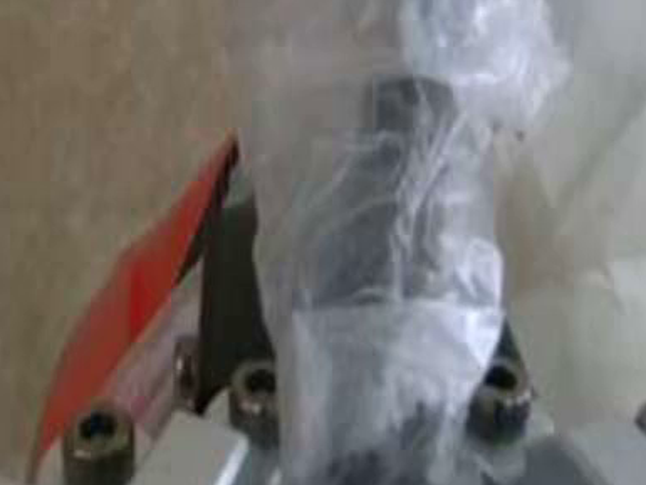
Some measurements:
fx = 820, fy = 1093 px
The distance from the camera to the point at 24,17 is 0.576 meters.
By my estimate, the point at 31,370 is 0.489 meters from the camera.
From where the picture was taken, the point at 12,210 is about 0.520 meters away.
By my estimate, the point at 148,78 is 0.612 meters from the camera.
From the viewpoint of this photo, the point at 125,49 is 0.610 meters away.
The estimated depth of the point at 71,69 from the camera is 0.580 meters.
